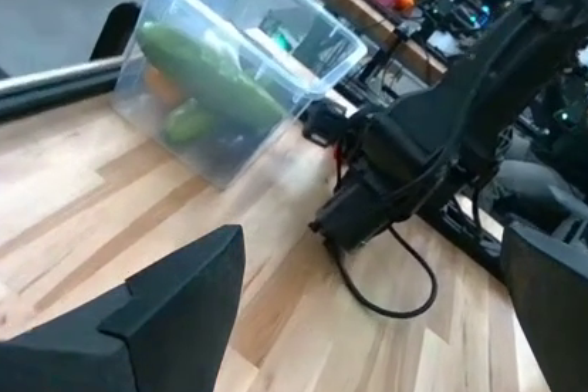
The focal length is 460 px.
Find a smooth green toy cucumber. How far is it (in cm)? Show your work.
Location: (212, 80)
Opposite edges: (145, 23), (270, 127)
Span in the image = √((270 - 145)² + (127 - 23)²) = 163 px
True span ≈ 14.3 cm
Depth = focal length × true span / span in the image = 460 × 14.3 / 163 = 40.4 cm
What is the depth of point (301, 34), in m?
0.601
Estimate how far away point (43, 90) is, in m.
0.395
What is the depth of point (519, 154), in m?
2.008
